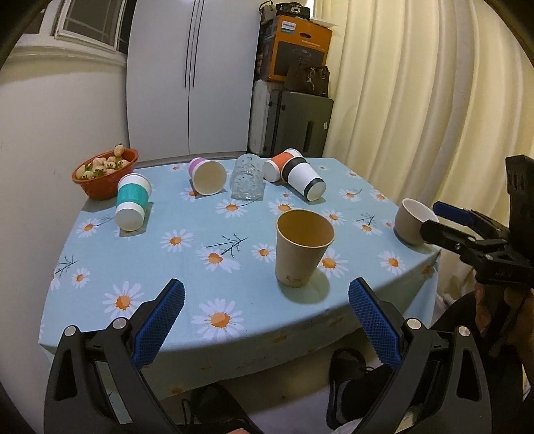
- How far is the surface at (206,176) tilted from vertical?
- approx. 7°
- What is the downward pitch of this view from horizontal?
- approx. 36°
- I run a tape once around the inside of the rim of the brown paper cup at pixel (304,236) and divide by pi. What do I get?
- approx. 2.5 inches
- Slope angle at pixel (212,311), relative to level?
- approx. 0°
